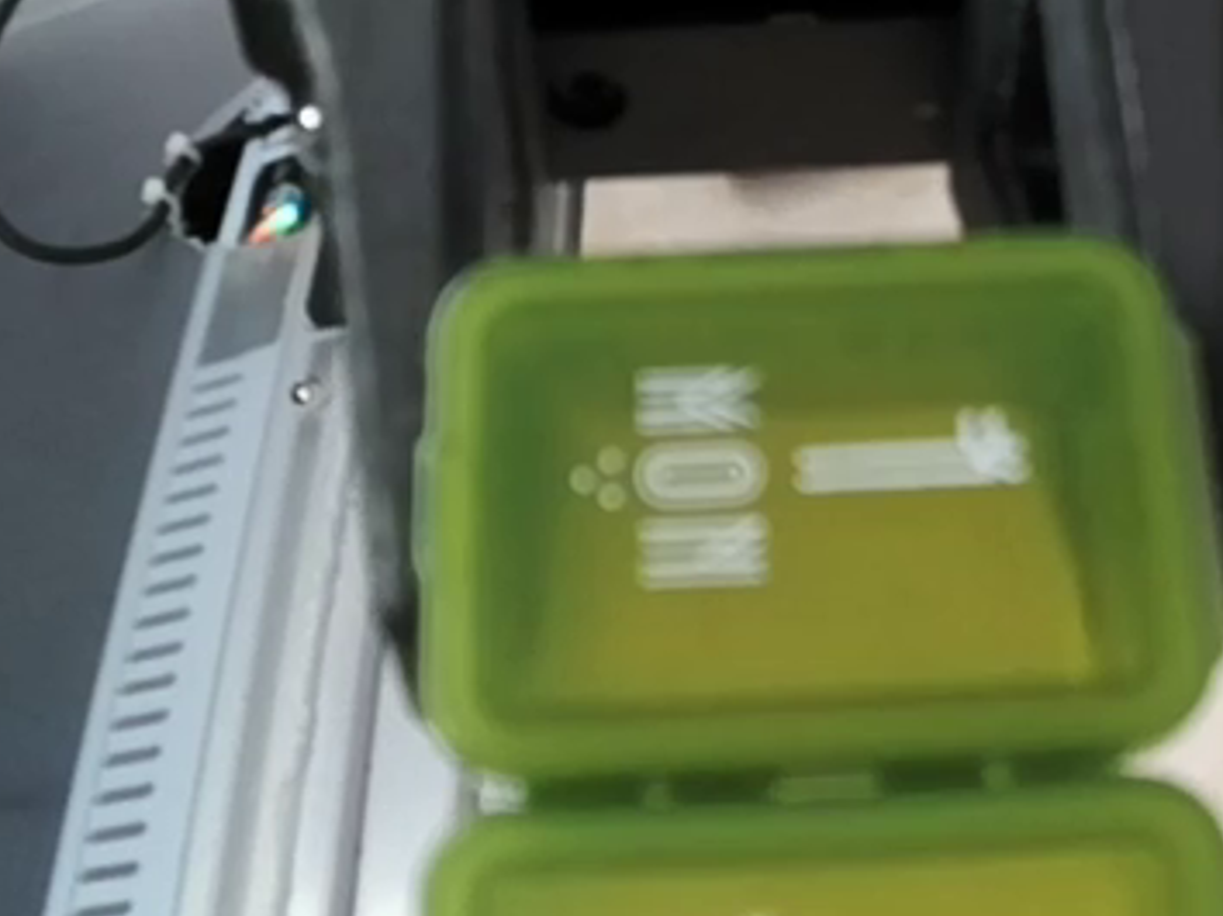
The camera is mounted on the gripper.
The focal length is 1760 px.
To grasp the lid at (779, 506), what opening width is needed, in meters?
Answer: My estimate is 0.025 meters.
